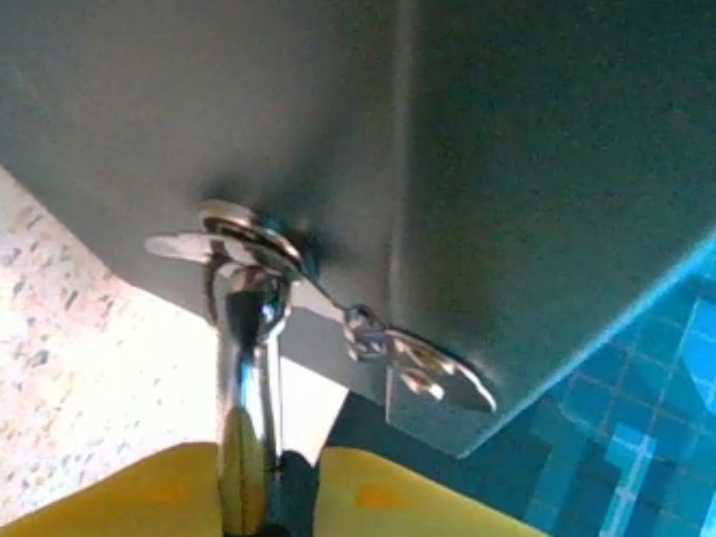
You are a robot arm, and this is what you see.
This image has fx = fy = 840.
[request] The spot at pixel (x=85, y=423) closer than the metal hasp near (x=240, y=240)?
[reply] Nope
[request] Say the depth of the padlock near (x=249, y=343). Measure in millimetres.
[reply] About 78 mm
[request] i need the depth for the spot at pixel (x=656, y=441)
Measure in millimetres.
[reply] About 749 mm
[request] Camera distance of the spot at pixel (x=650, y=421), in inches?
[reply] About 29.6 in
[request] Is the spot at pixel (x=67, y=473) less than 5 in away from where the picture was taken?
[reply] Nope
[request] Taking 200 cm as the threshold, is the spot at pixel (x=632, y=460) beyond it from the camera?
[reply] Nope
